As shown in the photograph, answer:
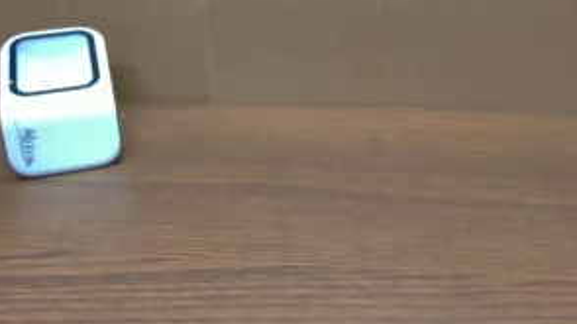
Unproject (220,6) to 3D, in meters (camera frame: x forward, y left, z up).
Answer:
(0.606, 0.065, 0.149)

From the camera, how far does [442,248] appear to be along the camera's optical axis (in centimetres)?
42.6

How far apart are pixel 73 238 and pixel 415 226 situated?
239 millimetres

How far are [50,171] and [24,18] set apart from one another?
0.207 m

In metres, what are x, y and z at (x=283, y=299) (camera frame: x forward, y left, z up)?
(0.387, 0.003, -0.082)

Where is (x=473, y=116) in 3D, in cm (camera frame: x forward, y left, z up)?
(60.7, -17.8, 4.4)

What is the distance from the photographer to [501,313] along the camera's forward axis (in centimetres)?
37.0

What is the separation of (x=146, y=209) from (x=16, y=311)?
12.3 cm

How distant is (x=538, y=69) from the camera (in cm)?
59.2

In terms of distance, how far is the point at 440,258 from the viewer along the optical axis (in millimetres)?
418

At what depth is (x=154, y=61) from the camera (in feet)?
2.111

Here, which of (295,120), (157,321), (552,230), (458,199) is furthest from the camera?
(295,120)

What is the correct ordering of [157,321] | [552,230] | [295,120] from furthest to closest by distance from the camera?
1. [295,120]
2. [552,230]
3. [157,321]

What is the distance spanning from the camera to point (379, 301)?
383mm

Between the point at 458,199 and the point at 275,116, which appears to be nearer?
the point at 458,199

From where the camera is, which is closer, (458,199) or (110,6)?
(458,199)

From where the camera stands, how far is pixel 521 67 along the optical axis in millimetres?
594

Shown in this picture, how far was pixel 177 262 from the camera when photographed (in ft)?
1.384

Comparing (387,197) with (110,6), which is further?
(110,6)

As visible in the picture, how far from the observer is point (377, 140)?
1.859 feet

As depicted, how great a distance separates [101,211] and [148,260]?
0.251 feet

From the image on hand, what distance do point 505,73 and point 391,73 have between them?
107mm

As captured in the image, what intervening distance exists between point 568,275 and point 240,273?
20.5 cm
